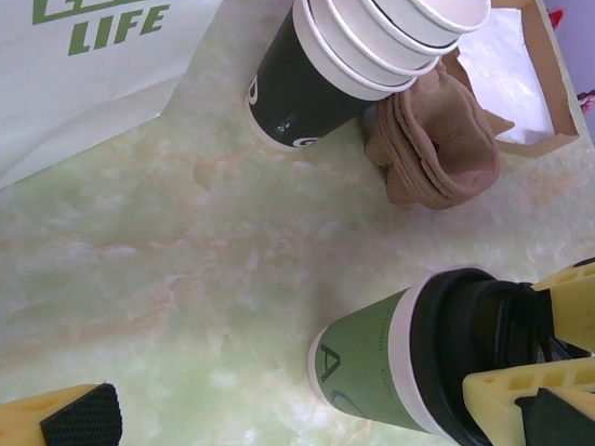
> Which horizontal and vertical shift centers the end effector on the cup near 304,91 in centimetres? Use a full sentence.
To point right at the cup near 304,91, I need to shift 1.3 cm to the left and 3.0 cm up.
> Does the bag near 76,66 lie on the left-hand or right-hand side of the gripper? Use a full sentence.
Compared with the jaws, the bag is off to the left.
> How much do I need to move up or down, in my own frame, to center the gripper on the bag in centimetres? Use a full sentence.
In the wrist camera image, the vertical offset of the bag from the gripper's pointing line is 5.3 cm up.
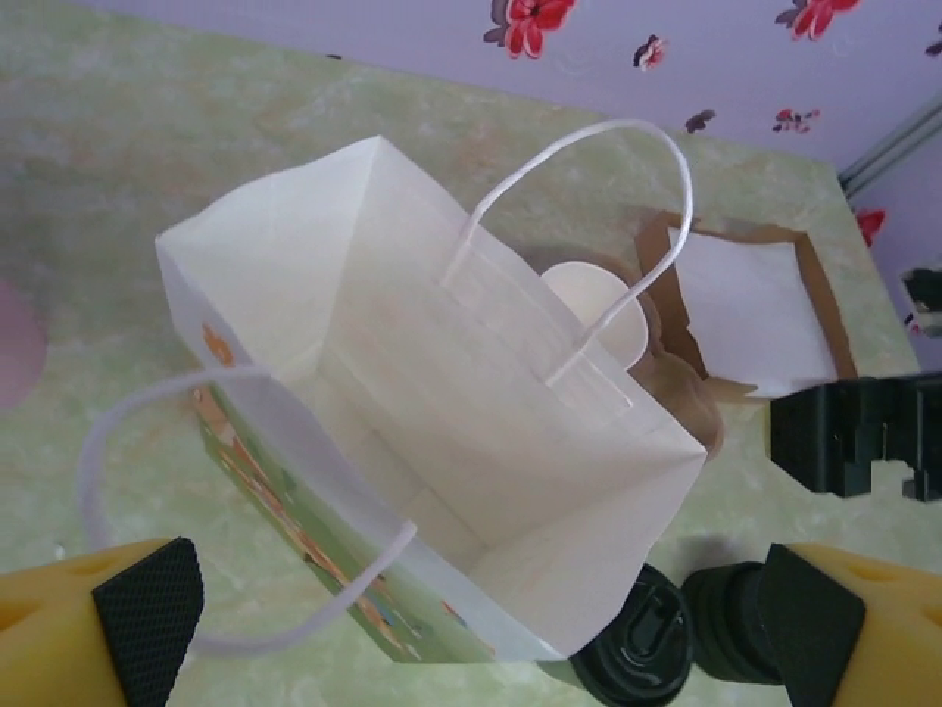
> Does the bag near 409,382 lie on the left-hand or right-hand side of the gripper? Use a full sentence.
Compared with the jaws, the bag near 409,382 is off to the left.
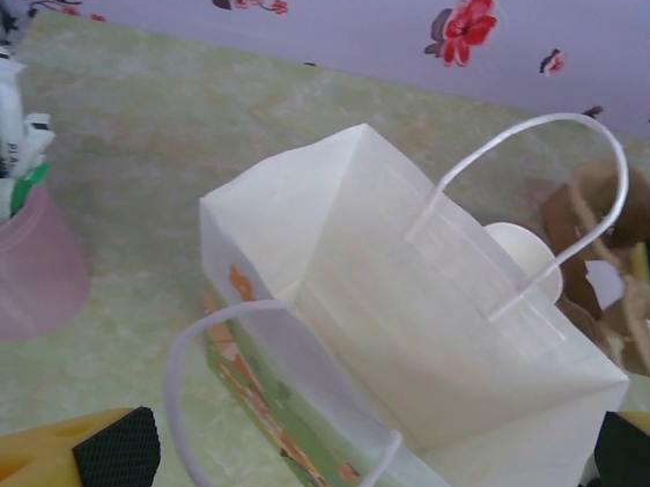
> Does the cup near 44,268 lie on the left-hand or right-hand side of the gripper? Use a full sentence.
Compared with the jaws, the cup near 44,268 is off to the left.
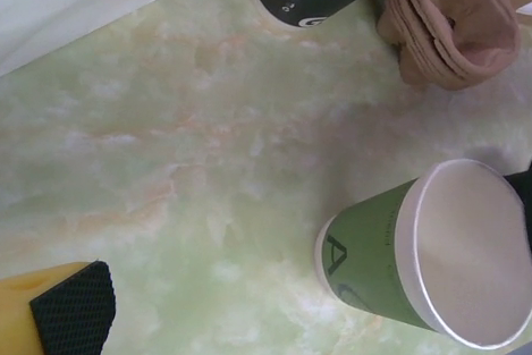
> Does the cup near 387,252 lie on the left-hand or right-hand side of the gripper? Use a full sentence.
Compared with the jaws, the cup near 387,252 is off to the right.
